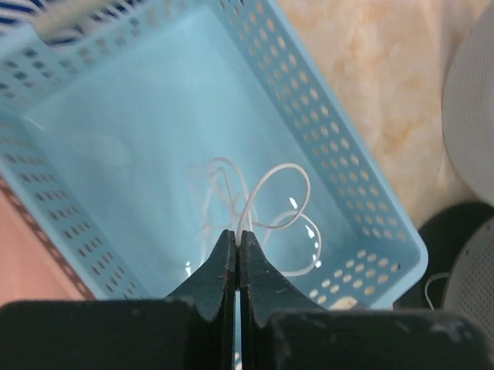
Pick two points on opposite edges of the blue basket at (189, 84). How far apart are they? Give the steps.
Physical size: about 21.0 cm
Opposite edges: (61, 253), (328, 87)
Apparent size = sqrt((328 - 61)^2 + (253 - 87)^2) = 314 px
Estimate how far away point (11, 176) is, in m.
0.206
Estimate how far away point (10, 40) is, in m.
0.206
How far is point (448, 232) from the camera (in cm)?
34.7
